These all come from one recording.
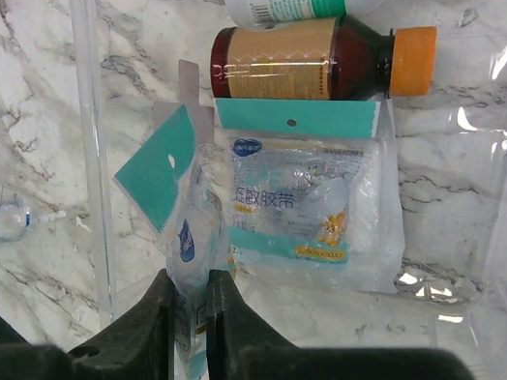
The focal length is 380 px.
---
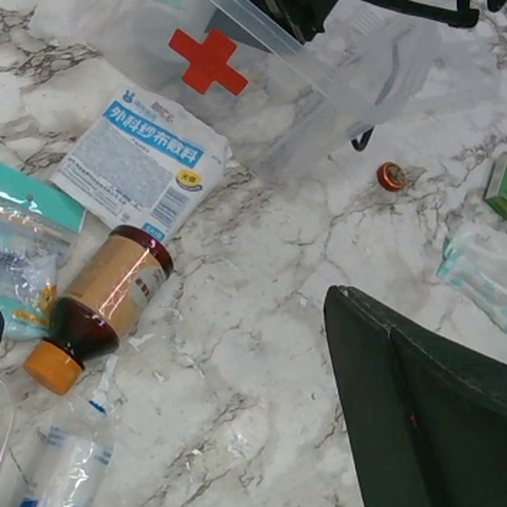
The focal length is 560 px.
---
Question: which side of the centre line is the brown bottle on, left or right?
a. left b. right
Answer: a

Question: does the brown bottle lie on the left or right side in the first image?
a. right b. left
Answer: a

